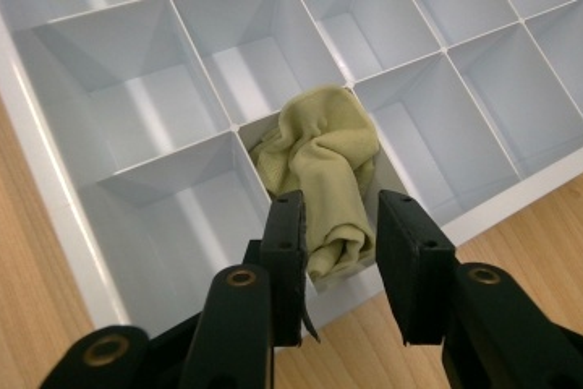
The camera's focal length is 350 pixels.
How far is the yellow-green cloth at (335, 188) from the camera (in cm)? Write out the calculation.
Physical size: about 7.4 cm
Edges: (291, 100), (367, 253)
Apparent size = sqrt((367 - 291)^2 + (253 - 100)^2) = 171 px
Distance from the camera = focal length * physical size / apparent size = 350 * 7.4 / 171 = 15.1 cm
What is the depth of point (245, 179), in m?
0.177
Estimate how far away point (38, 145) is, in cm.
10.9
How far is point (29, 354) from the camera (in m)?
0.164
